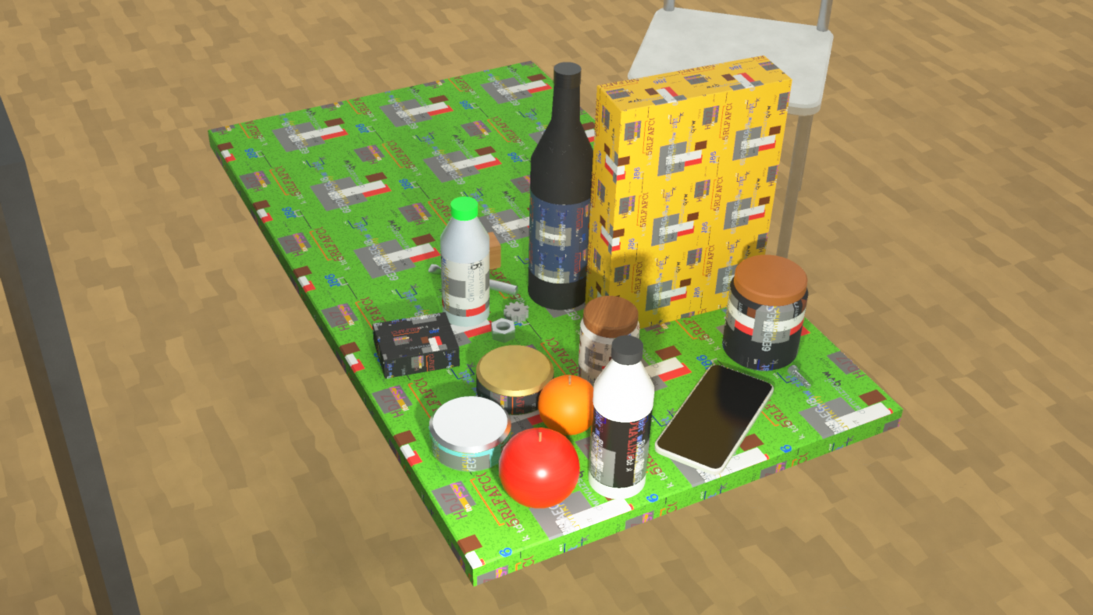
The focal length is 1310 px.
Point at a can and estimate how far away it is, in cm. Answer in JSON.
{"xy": [469, 433], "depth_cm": 134.5}
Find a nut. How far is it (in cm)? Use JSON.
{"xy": [503, 330], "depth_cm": 153.5}
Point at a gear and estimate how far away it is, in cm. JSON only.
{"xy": [516, 312], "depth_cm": 154.7}
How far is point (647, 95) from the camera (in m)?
1.373
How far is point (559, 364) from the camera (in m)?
1.490
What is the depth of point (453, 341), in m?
1.473
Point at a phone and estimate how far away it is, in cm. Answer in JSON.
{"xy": [714, 419], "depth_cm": 141.0}
